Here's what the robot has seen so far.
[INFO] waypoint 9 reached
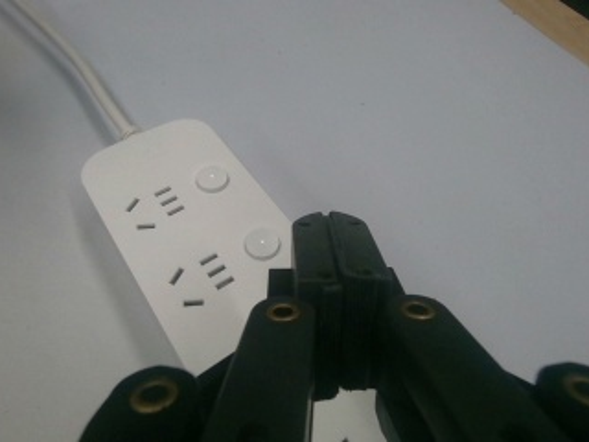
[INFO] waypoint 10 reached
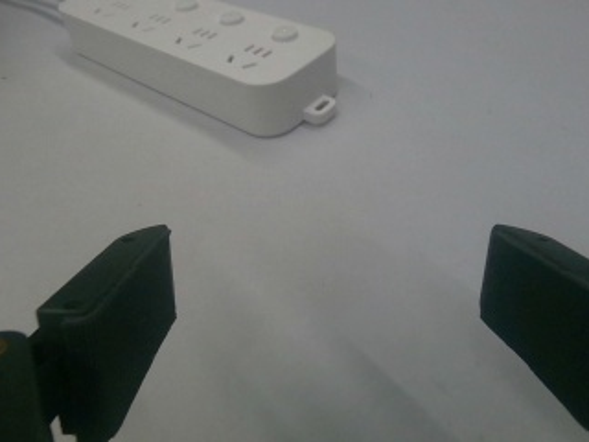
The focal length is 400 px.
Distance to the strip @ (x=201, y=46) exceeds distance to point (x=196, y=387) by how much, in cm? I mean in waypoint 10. The strip @ (x=201, y=46) is 9 centimeters farther back.
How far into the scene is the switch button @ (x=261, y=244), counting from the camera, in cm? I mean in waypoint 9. Estimated at 17 centimeters.
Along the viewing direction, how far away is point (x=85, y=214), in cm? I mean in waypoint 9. 21 centimeters or so.
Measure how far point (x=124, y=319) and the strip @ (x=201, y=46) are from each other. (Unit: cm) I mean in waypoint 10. ~19 centimeters
